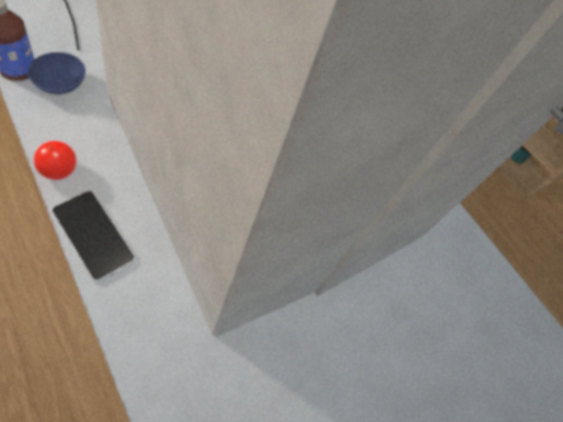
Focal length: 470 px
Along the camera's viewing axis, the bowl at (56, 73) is 860 mm out.
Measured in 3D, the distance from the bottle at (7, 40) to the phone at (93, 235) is 369 mm.
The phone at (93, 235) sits 720 mm from the camera.
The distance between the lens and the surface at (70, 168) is 736 mm.
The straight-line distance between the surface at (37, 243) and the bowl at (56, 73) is 912 mm.
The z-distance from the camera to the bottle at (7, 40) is 756 mm.
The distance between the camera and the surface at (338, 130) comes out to 309 mm.
